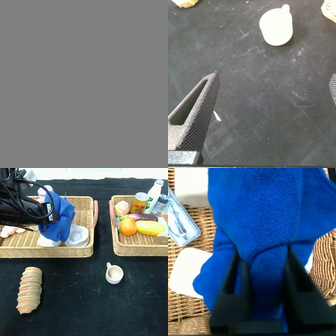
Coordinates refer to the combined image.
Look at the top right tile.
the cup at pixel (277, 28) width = 54 millimetres
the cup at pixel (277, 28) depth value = 251 millimetres
